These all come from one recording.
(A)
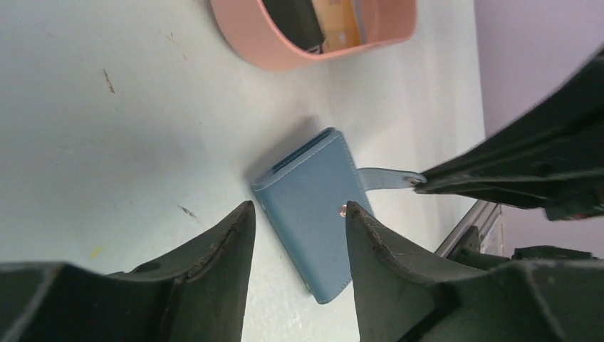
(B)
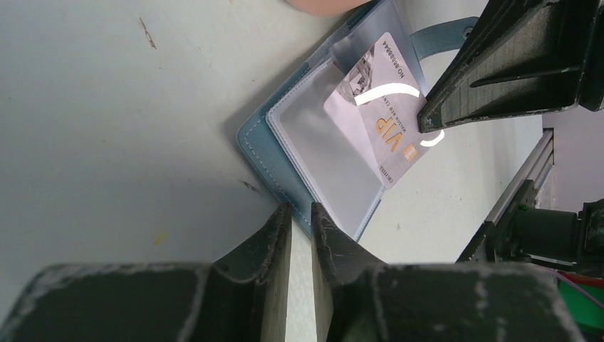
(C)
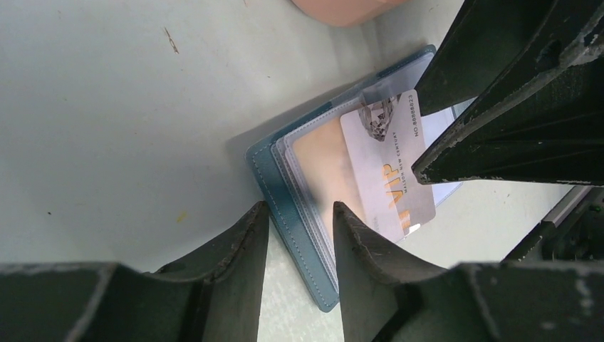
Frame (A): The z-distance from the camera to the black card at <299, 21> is 20.3cm.
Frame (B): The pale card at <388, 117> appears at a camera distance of 18.1cm.
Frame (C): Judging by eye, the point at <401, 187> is 18.6cm from the camera.
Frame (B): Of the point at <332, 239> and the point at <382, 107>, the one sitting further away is the point at <382, 107>.
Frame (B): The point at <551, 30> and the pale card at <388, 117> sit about 9.1cm from each other.
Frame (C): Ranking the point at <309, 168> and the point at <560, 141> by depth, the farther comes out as the point at <309, 168>.
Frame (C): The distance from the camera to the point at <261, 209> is 13.3cm.
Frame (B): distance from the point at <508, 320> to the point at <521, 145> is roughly 53.0cm
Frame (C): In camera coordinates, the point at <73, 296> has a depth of 3.1cm.
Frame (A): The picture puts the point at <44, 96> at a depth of 11.8cm.
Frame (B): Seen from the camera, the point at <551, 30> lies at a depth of 15.6cm.
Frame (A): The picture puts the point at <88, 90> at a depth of 12.9cm.
